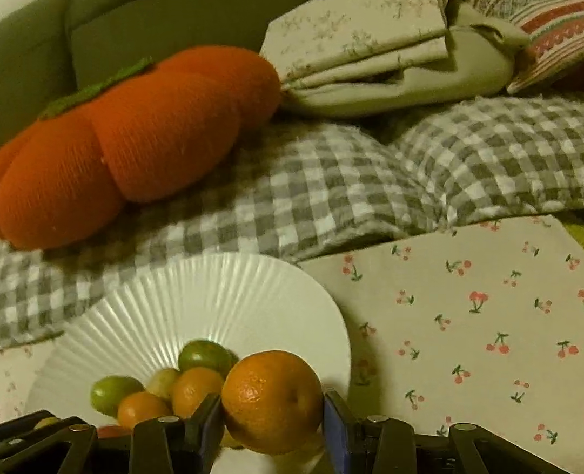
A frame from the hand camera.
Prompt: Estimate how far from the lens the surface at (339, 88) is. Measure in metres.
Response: 0.440

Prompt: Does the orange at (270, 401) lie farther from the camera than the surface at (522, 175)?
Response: No.

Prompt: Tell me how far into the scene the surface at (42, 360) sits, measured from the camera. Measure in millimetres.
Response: 295

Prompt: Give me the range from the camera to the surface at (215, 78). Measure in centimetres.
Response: 33.3

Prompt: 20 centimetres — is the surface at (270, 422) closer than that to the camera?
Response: Yes.

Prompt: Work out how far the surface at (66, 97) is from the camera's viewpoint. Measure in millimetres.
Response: 390

